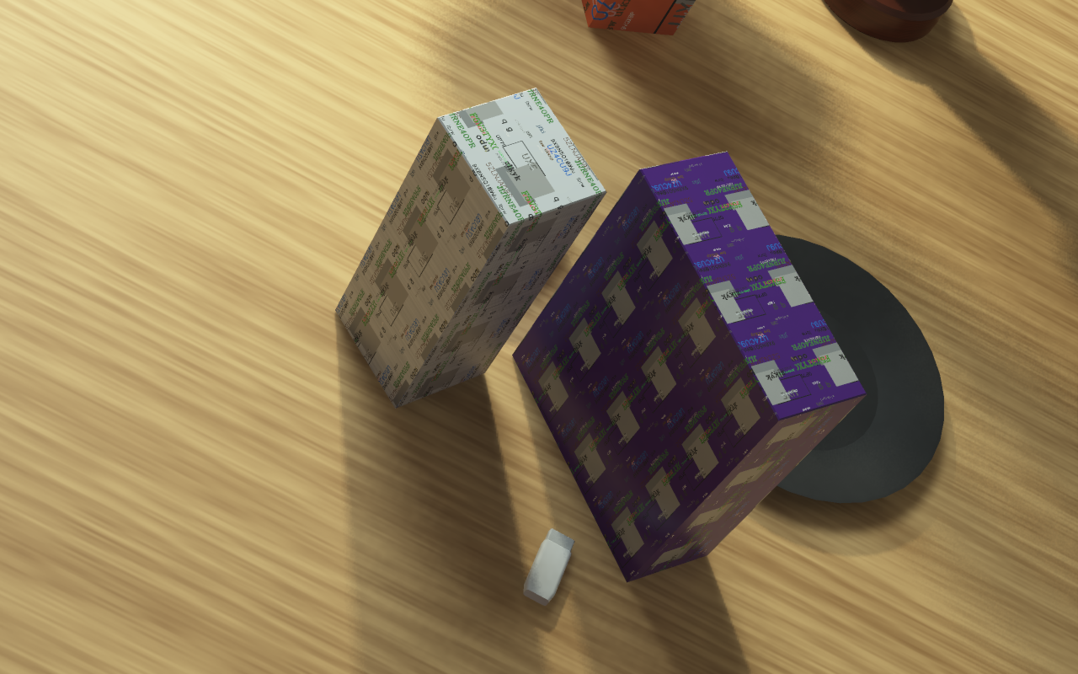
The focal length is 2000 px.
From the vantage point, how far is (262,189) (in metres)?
1.289

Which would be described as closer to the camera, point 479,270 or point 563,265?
point 479,270

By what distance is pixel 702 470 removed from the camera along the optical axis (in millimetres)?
1140

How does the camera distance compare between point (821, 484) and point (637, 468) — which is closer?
point (637, 468)

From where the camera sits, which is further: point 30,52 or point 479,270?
point 30,52

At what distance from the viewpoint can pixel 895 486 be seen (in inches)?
52.44

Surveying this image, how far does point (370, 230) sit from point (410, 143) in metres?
0.083

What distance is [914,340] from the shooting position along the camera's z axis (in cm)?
141.0

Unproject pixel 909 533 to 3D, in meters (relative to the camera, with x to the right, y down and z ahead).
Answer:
(0.248, 0.132, 1.336)

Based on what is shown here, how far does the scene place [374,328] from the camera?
1228 millimetres

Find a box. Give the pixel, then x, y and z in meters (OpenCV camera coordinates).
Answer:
(467, 244), at (-0.040, -0.052, 1.116)

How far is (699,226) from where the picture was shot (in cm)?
112.2

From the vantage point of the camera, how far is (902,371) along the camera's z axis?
1.395 m

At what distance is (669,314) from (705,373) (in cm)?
4.2

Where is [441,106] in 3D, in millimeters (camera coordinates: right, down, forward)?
(-67, -160, 1383)

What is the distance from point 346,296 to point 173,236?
115mm

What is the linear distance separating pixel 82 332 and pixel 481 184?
0.891 feet

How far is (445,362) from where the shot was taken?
3.988 feet
